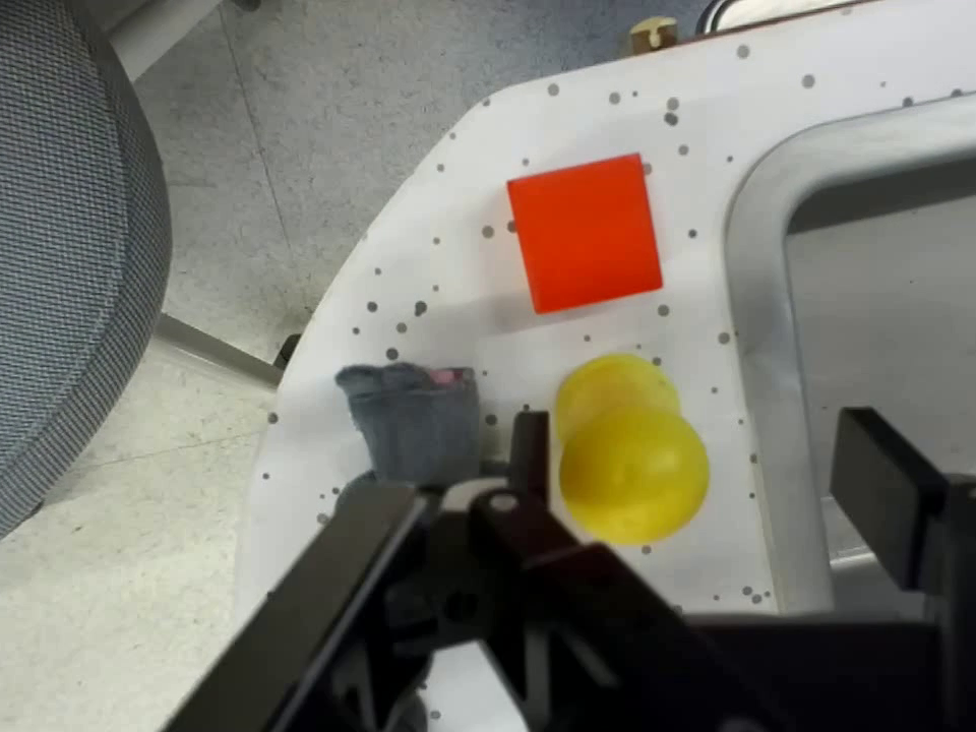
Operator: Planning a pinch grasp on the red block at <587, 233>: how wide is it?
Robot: 2.8 cm.
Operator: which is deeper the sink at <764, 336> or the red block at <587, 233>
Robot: The sink.
